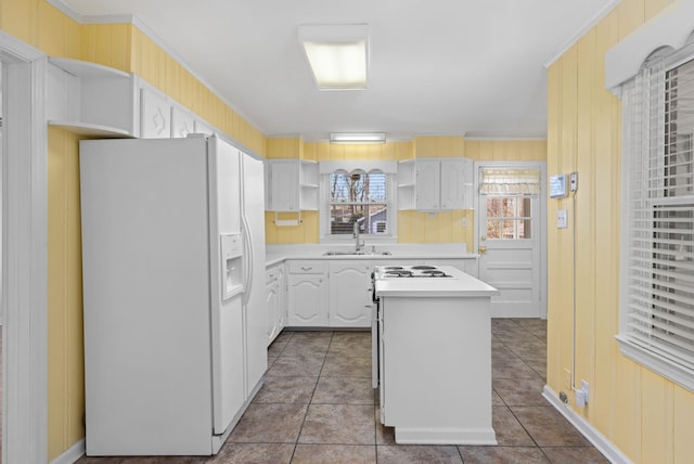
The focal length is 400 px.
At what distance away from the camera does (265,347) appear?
128 inches

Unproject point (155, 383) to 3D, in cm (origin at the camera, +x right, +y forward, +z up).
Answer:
(-108, 227, -85)

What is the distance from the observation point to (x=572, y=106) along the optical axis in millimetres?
2635

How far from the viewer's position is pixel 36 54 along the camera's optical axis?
2.02m

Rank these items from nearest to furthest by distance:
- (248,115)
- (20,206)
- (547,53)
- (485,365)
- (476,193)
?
(20,206)
(485,365)
(547,53)
(248,115)
(476,193)

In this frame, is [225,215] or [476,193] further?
[476,193]

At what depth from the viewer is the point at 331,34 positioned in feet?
8.07

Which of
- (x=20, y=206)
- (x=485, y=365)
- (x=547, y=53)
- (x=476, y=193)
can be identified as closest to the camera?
(x=20, y=206)

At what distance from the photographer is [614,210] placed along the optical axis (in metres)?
2.19

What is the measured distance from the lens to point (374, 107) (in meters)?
4.11

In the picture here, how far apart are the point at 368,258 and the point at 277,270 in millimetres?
1117

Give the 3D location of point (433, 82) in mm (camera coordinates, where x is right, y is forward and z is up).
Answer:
(738, 3432, 1276)

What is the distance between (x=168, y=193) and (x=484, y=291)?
192 centimetres

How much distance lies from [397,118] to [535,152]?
2.26m

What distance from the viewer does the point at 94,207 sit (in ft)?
7.45

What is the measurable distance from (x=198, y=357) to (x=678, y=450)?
2.35 meters

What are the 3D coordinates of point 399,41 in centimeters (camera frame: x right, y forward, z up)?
(35, 267, 127)

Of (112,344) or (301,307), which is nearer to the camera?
(112,344)

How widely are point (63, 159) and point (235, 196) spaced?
94 cm

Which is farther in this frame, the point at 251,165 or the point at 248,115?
the point at 248,115

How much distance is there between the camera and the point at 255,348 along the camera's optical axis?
2.96 m

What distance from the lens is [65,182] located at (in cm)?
220

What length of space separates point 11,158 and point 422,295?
2287 mm
